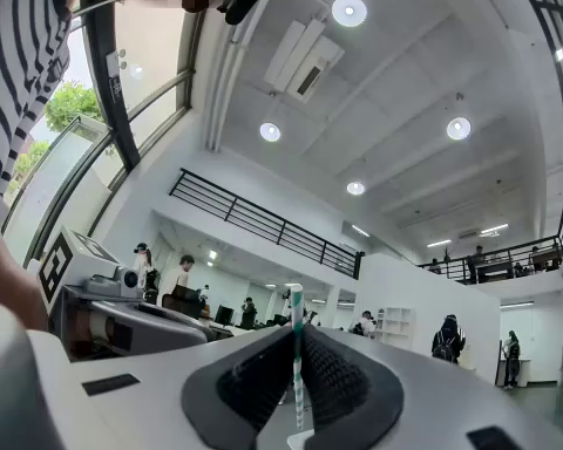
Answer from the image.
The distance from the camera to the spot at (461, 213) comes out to 4.89 meters.
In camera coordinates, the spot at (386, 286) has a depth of 4.13 meters.
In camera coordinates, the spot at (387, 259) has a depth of 4.51 meters.
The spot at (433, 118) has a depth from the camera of 3.16 meters.
